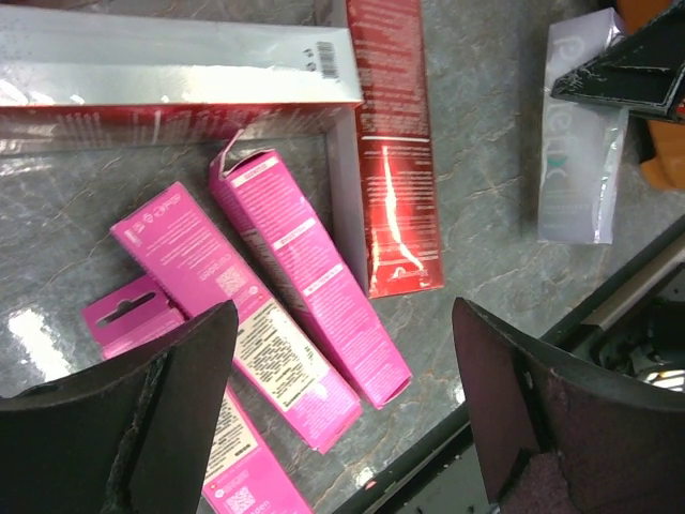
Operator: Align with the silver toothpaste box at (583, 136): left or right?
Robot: Right.
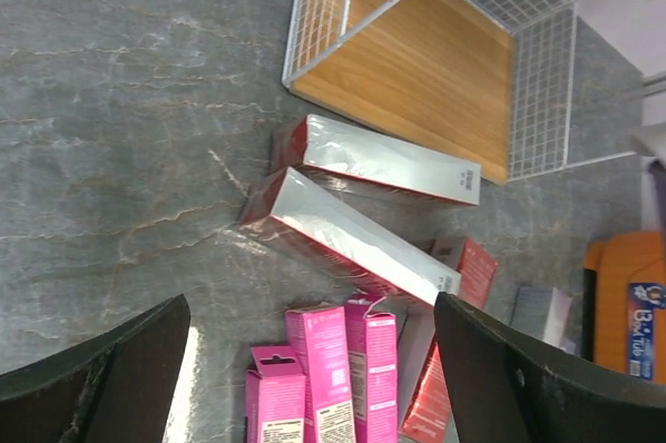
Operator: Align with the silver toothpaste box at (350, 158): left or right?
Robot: Right.
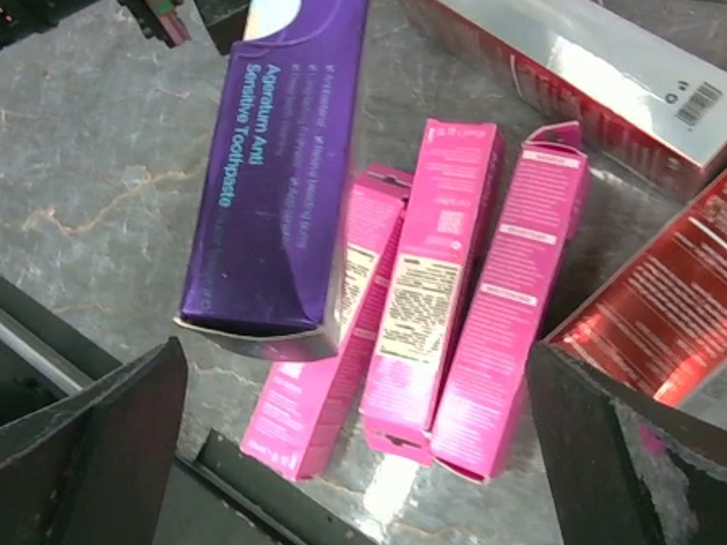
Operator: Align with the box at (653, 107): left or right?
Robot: Right.
